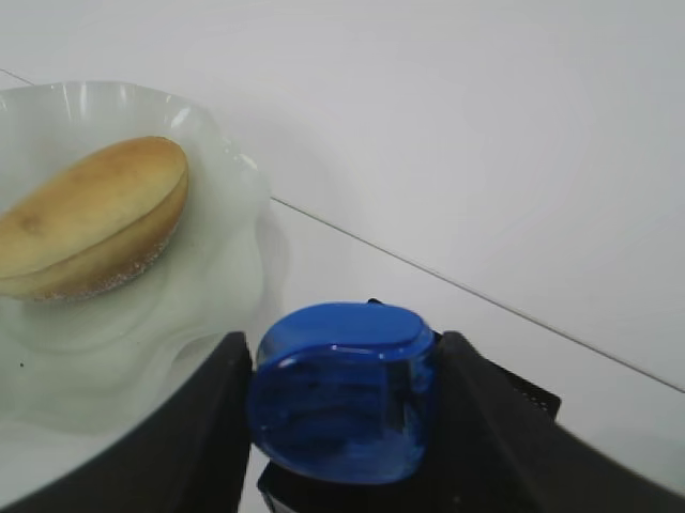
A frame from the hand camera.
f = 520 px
Input: Camera-to-blue pencil sharpener located at (x=343, y=392) range? I need it in centimeters. Number only.
Output: 10.7
Input: Estimate depth: the surface at (x=349, y=262). I need it in centimeters. Number only.
Output: 32.9
Input: Give me the depth of the surface at (x=286, y=393). I need it in centimeters. Number only.
Output: 10.7
